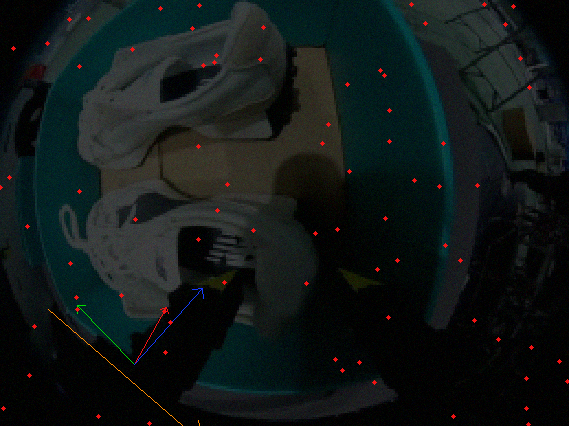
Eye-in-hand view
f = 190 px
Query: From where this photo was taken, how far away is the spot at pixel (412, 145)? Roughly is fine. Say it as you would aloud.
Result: Seven centimetres.
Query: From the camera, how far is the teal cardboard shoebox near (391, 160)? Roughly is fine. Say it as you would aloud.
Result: Ten centimetres.
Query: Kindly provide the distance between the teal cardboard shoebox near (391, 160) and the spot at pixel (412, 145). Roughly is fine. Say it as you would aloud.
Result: Two centimetres.
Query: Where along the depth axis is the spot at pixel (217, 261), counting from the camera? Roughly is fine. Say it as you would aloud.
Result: Fifteen centimetres.
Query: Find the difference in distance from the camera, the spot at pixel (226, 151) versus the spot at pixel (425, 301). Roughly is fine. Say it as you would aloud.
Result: Twelve centimetres.
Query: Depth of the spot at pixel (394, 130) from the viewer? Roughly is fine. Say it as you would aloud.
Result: Nine centimetres.
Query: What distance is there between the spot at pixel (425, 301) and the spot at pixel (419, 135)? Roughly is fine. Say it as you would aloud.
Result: Eight centimetres.
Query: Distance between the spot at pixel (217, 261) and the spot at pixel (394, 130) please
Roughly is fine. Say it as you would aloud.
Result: Sixteen centimetres.
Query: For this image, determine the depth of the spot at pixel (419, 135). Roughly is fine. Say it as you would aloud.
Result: Seven centimetres.
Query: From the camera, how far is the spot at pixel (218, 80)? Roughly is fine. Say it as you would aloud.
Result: Eight centimetres.
